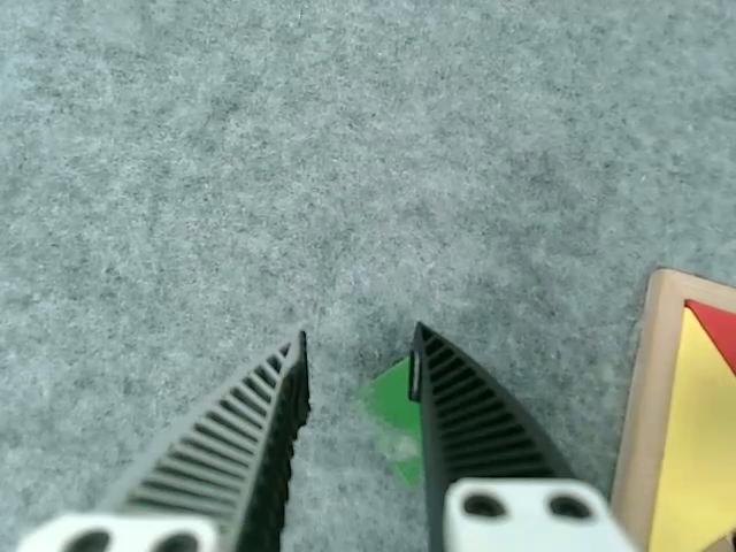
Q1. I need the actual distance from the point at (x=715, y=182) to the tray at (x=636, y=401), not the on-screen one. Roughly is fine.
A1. Roughly 100 millimeters.

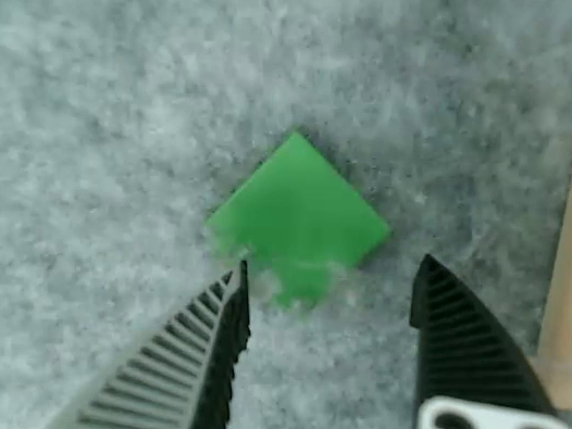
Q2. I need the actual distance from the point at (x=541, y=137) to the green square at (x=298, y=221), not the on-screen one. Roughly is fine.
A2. Roughly 69 millimeters.

